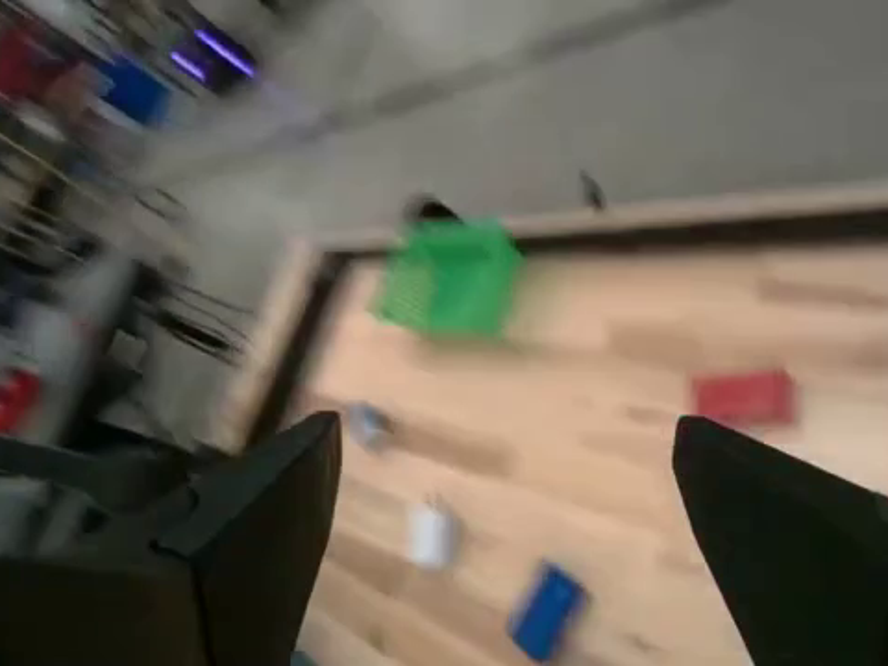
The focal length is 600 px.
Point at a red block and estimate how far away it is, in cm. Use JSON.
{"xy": [739, 398], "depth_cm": 40.9}
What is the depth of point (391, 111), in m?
2.77
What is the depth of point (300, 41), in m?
3.94
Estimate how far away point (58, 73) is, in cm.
389.7
